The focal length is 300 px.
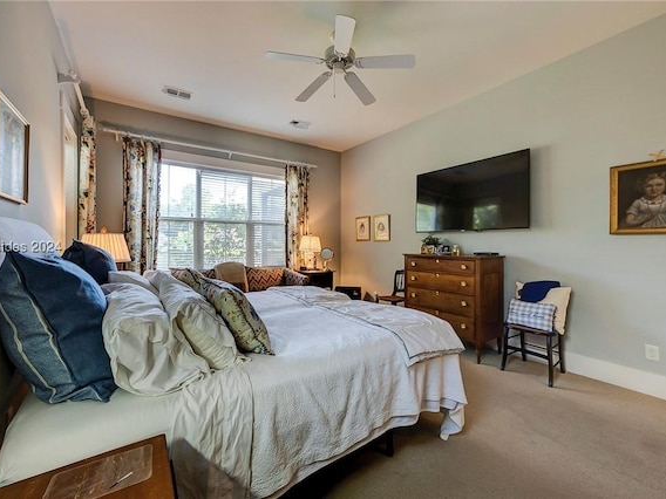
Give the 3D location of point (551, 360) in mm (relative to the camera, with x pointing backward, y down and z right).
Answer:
(-2503, 943, 1864)

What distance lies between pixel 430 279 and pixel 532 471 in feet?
6.84

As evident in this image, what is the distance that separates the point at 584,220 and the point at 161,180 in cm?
495

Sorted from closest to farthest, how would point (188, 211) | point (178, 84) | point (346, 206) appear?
1. point (178, 84)
2. point (188, 211)
3. point (346, 206)

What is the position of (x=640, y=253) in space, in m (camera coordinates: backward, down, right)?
(-2.39, 0.04, 2.53)

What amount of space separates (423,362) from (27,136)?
248 cm

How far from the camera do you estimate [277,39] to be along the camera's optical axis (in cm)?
264

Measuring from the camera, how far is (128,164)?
3985 millimetres

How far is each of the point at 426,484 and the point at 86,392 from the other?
1.56 m

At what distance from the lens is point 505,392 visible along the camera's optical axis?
243 centimetres

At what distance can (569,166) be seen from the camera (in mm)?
2807

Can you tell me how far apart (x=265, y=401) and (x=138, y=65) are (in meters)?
3.47

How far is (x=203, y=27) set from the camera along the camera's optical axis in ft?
8.27

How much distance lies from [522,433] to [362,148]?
457 cm

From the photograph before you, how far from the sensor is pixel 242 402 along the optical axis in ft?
3.78

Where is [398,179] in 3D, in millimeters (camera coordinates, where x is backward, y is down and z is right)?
(-4647, -1072, 1016)

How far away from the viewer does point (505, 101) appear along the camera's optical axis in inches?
129

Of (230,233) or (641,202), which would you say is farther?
(230,233)

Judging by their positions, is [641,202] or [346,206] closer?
[641,202]

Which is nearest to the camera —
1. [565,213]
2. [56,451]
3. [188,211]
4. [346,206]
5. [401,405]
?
[56,451]

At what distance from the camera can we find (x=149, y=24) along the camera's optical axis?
250cm

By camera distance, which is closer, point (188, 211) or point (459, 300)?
point (459, 300)

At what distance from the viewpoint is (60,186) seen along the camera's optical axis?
8.40 feet
